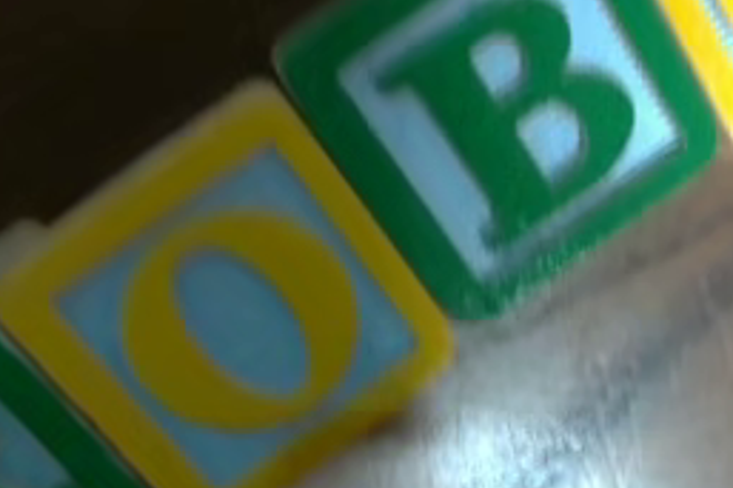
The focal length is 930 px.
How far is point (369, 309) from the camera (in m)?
0.08
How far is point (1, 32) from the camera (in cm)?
9.6
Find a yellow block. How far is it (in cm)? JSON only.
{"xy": [309, 312], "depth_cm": 8.1}
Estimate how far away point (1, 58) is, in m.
0.10
